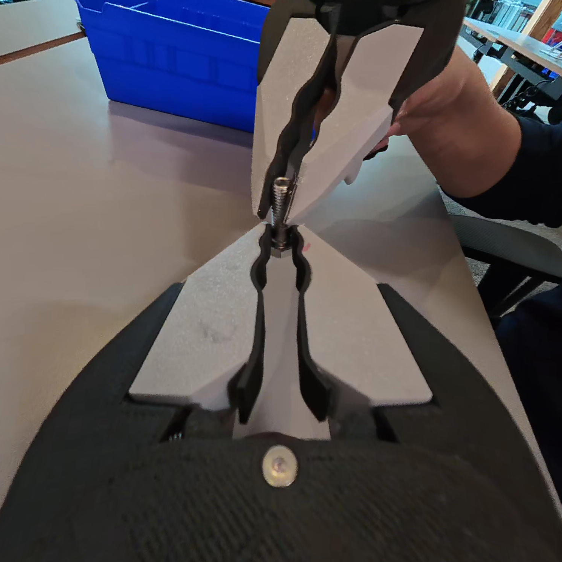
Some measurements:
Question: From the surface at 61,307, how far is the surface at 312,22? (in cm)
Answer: About 21 cm.

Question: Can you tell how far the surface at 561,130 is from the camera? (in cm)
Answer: About 31 cm.

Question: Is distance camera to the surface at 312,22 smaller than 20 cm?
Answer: Yes.

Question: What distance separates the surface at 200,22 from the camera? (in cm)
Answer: About 44 cm.

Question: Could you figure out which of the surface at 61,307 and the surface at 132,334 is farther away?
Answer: The surface at 61,307.

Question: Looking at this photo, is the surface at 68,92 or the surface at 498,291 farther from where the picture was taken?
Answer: The surface at 498,291.

